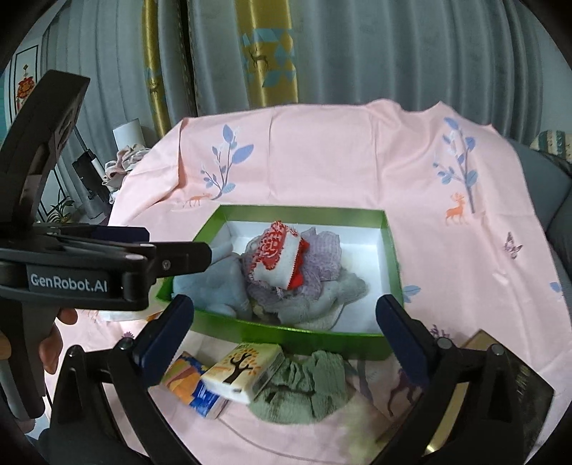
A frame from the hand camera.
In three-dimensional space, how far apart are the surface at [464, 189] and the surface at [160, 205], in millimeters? 750 millimeters
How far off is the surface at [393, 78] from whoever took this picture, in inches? 24.6 inches
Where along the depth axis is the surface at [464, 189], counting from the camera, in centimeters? 35.0 centimeters
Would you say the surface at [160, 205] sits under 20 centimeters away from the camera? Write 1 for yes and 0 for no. 0
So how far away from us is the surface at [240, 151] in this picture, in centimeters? 50.6 centimeters
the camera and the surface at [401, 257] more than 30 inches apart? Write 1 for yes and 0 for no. 0
